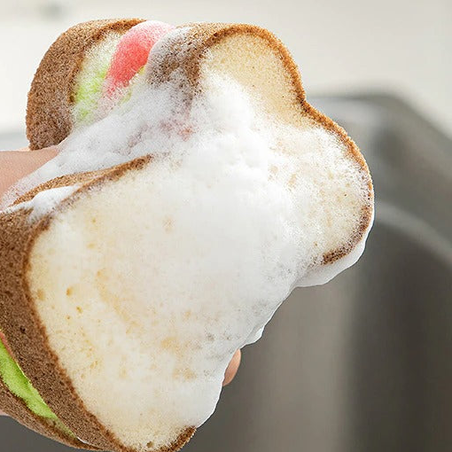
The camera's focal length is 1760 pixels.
what depth is the sandwich-shaped sponge at
Reply in plain English. About 0.434 metres from the camera.
